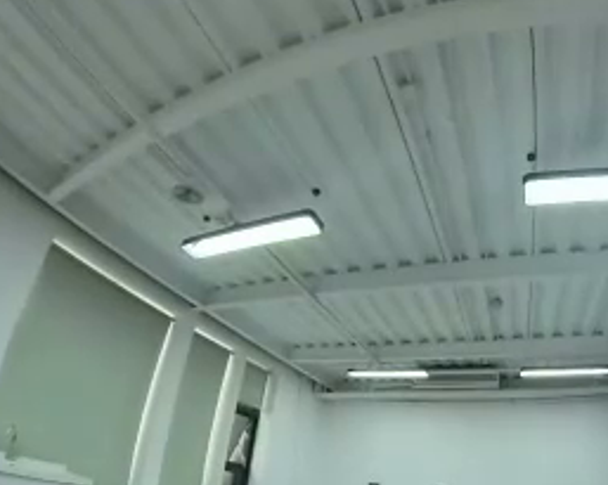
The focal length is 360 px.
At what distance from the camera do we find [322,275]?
127.87 inches

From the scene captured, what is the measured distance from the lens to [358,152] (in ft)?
6.881

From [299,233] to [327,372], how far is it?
10.881 feet

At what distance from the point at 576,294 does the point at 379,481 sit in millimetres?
3767

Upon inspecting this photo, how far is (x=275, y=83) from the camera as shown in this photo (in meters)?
1.666

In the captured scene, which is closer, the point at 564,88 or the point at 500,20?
the point at 500,20

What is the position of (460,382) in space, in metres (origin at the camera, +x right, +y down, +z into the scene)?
(2.078, 1.868, 4.244)

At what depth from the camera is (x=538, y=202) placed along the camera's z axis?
158.5cm

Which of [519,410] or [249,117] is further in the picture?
[519,410]

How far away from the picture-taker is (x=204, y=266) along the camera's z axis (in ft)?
11.642

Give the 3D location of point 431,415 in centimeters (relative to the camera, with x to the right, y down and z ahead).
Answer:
(174.6, 244.5, 442.1)

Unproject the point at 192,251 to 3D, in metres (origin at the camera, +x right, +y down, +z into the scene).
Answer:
(-0.817, 0.053, 2.743)

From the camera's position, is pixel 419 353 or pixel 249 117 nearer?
pixel 249 117

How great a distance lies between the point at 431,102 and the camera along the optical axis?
1714mm

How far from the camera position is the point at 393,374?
4.278m

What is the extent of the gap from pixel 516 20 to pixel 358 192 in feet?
4.570

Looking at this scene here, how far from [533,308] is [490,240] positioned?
1.169m

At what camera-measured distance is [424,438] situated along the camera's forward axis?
4.277 m

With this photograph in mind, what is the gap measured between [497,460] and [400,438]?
1453 millimetres

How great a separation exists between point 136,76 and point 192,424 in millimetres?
3330

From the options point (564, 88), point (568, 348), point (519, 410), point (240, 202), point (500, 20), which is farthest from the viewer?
point (519, 410)

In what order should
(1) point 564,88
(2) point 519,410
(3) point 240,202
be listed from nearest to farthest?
1. (1) point 564,88
2. (3) point 240,202
3. (2) point 519,410

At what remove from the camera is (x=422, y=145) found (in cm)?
192.4
